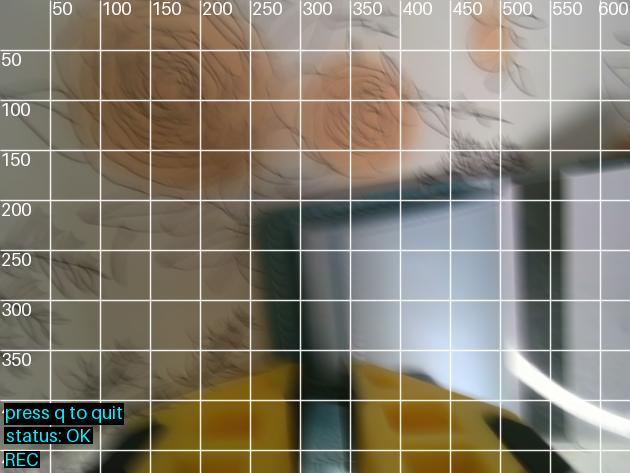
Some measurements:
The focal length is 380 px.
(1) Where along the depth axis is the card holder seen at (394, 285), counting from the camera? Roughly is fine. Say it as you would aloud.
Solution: Ninety-seven millimetres
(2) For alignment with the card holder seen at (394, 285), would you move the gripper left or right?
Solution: Right
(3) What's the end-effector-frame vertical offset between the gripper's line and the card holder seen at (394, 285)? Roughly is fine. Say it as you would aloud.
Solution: Up eighteen millimetres
